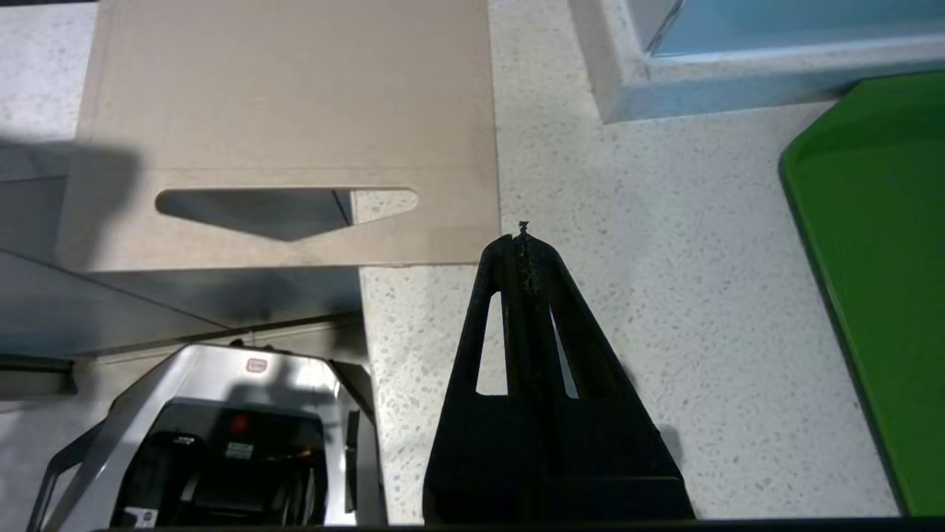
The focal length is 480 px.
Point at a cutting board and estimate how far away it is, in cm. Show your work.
Position in the image: (251, 93)
Edges: (77, 135), (494, 135)
Size in the image = 494 - 77 = 417 px
Actual size: about 24.8 cm
Distance = focal length * actual size / size in the image = 480 * 24.8 / 417 = 28.5 cm
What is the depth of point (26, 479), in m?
0.991
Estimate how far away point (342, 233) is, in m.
0.280
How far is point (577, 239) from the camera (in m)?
0.295
